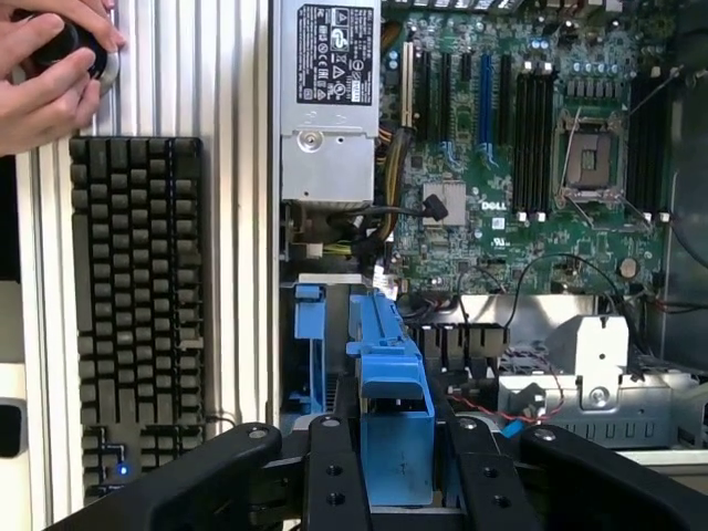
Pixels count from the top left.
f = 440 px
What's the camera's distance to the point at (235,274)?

That's 46.1 cm.

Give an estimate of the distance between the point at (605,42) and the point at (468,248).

About 25.8 cm apart.

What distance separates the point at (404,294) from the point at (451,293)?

Roughly 5.0 cm.

